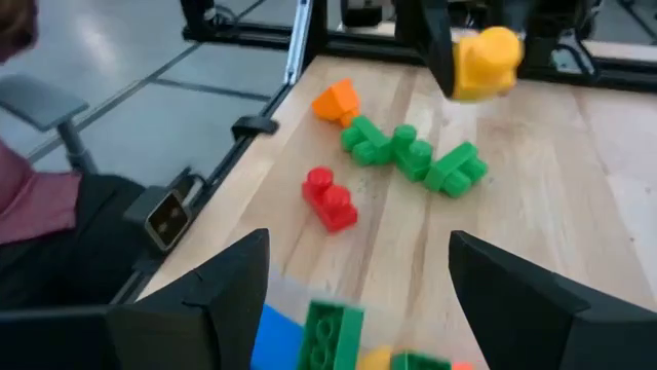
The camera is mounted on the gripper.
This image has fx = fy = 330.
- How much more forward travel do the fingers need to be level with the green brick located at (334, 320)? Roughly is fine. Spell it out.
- Six centimetres
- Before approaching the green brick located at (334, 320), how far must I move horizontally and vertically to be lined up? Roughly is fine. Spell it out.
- One centimetre to the left, then nine centimetres down
